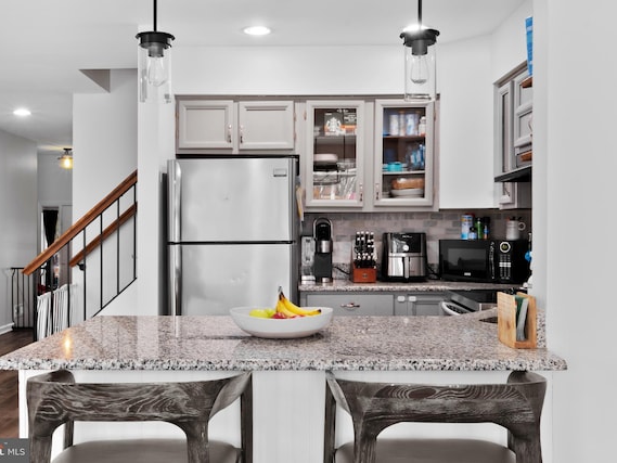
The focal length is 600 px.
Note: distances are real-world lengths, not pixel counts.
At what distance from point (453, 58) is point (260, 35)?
1.27 m

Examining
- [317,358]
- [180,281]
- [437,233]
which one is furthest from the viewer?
[437,233]

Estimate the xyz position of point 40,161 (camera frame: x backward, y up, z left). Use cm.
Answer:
(-890, 106, 402)

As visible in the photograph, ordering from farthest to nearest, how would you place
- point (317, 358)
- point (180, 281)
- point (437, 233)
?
point (437, 233), point (180, 281), point (317, 358)

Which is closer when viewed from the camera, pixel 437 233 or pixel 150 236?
pixel 150 236

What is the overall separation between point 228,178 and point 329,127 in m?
0.82

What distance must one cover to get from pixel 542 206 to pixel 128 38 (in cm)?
283

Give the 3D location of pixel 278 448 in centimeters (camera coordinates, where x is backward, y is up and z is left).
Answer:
(-173, -63, 9)

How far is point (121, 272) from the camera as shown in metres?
4.81

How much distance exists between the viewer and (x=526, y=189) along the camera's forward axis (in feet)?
11.5

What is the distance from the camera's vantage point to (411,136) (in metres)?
4.01

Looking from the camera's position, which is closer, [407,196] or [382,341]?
[382,341]

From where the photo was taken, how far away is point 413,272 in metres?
4.06

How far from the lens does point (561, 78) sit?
1694 millimetres

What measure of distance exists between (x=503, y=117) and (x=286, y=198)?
1460mm

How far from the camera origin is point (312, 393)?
1725mm

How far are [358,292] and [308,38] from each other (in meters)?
1.64

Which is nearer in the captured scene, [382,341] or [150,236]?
[382,341]

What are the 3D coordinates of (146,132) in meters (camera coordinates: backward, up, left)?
(-3.68, 0.61, 1.00)

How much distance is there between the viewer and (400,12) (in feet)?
11.0

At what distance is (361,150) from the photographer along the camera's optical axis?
4.01 m

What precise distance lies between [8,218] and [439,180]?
219 inches

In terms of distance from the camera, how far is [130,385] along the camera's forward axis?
1.28m
